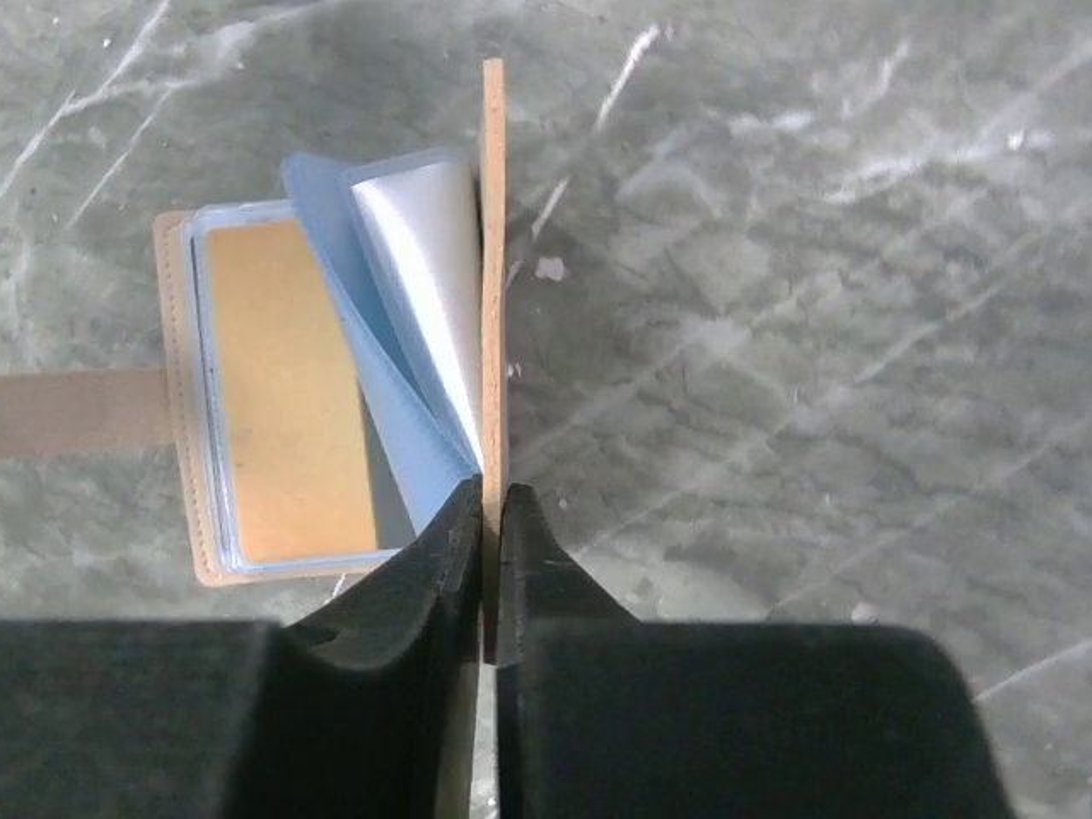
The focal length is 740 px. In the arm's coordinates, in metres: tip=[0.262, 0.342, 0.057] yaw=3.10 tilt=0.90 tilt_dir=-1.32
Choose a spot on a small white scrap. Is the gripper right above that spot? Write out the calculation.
Small white scrap: at (550, 265)
Spot straight below the gripper: (564, 474)
Gap right in the picture ≈ -0.003 m
Gap up in the picture ≈ 0.054 m
Picture right, in the arm's axes = (cos(yaw), sin(yaw)) = (cos(3.10), sin(3.10)) = (-0.999, 0.042)
Picture up, in the arm's axes = (-sin(yaw), cos(yaw)) = (-0.042, -0.999)
Move = gap right × picture right + gap up × picture up = -0.003 × (-0.999, 0.042) + 0.054 × (-0.042, -0.999) = (0.001, -0.054) m
Goal = tip + move = (0.262, 0.342) + (0.001, -0.054) = (0.263, 0.288) m
Length of the move = √(0.001² + (-0.054)²) = 0.054 m
Lined up (within 0.02 m)? 0.054 ≥ 0.02, so no
